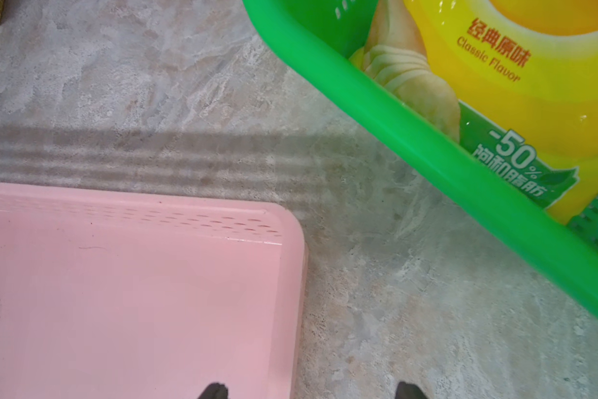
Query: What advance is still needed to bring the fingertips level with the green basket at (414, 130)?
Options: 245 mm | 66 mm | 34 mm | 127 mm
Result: 66 mm
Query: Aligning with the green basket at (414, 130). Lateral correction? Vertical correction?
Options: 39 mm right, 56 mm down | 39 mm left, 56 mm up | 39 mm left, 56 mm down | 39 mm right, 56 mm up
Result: 39 mm right, 56 mm up
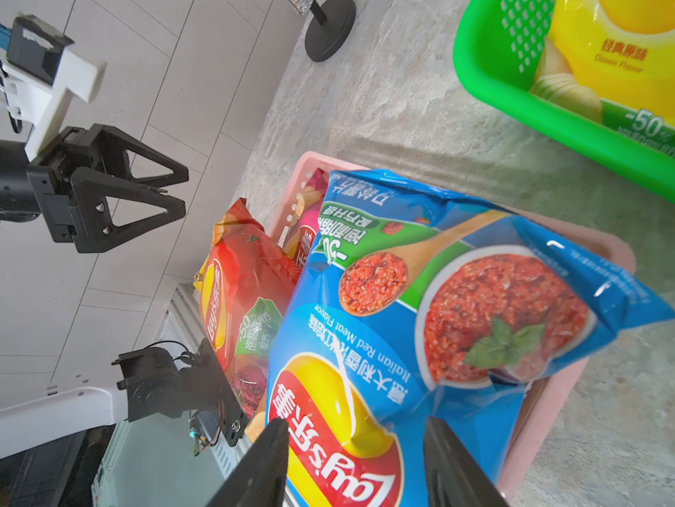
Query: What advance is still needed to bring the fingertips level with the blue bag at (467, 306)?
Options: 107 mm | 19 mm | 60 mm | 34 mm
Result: 34 mm
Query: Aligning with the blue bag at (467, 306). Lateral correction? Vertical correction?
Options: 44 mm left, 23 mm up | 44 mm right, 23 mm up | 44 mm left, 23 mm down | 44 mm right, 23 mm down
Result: 44 mm right, 23 mm up
